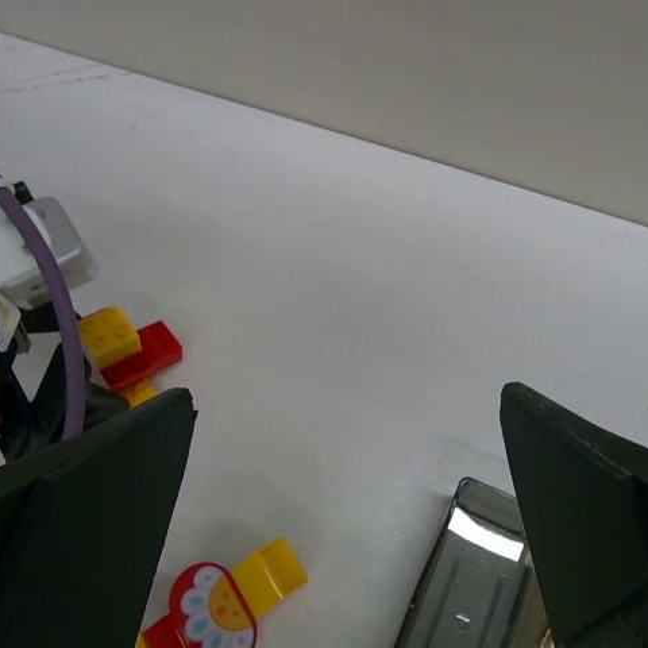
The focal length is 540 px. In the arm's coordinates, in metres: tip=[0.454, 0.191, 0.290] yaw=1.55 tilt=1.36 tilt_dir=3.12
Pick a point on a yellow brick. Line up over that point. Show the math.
Yellow brick: pixel (111, 338)
Going straight down, the gripper lands at: (360, 525)
Error right in the picture ≈ -0.165 m
Error up in the picture ≈ 0.110 m
Picture right, in the arm's axes = (cos(yaw), sin(yaw)) = (cos(1.55), sin(1.55)) = (0.021, 1.000)
Picture up, in the arm's axes = (-sin(yaw), cos(yaw)) = (-1.000, 0.021)
Move = error right × picture right + error up × picture up = -0.165 × (0.021, 1.000) + 0.110 × (-1.000, 0.021) = (-0.113, -0.163) m
Goal = tip + move = (0.454, 0.191) + (-0.113, -0.163) = (0.341, 0.028) m
Distance to move = √((-0.113)² + (-0.163)²) = 0.198 m
Lined up before moving (within 0.02 m)? 0.198 ≥ 0.02, so no
